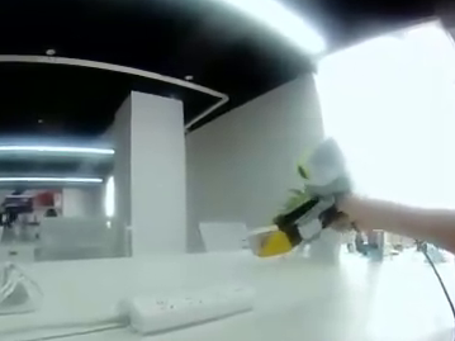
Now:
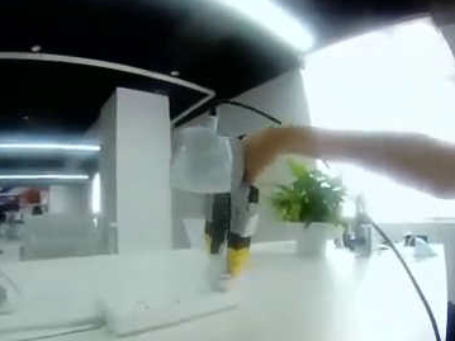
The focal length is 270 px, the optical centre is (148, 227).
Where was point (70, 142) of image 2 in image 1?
[84, 145]
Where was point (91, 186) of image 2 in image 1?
[105, 190]
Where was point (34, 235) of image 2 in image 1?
[49, 236]
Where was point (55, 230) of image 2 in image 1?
[69, 232]
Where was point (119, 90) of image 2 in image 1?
[133, 94]
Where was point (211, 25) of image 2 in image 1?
[223, 30]
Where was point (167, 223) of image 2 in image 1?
[181, 227]
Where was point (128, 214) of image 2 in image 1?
[142, 218]
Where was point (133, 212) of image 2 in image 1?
[147, 215]
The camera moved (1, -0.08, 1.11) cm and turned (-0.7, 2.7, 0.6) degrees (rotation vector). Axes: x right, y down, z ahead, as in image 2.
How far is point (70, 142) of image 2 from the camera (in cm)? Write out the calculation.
Match in image 1: (84, 145)
Lens distortion: too large to triangulate
Depth ≈ 406.4 cm
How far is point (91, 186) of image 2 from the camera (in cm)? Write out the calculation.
Match in image 1: (105, 190)
Lens distortion: small
Without the rotation = (105, 190) rotated by (0.7, -2.7, -0.6) degrees = (91, 187)
Disparity in y = 187 - 186 = 1 px, too small to triangulate
Depth ≈ 469.8 cm
